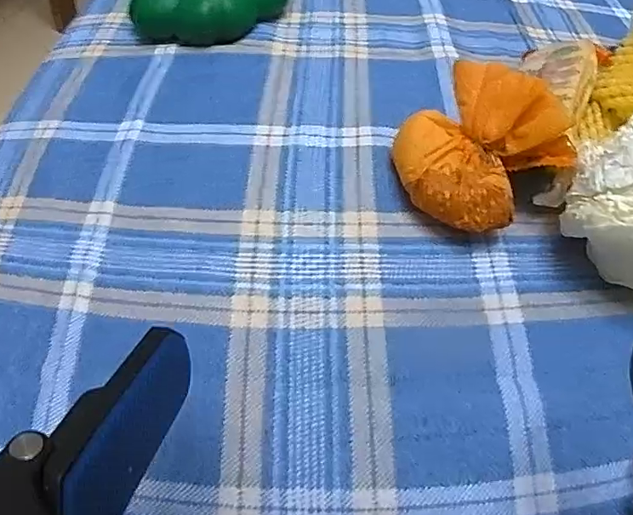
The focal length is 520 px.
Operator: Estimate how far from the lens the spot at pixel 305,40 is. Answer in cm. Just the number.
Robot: 26.5
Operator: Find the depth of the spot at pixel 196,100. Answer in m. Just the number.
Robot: 0.237
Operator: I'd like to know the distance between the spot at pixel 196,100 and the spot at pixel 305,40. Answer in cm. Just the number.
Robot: 7.2
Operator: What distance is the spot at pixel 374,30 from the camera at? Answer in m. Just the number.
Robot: 0.272
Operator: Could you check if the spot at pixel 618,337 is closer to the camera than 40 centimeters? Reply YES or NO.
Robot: YES
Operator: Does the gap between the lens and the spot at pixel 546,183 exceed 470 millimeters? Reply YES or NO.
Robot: NO
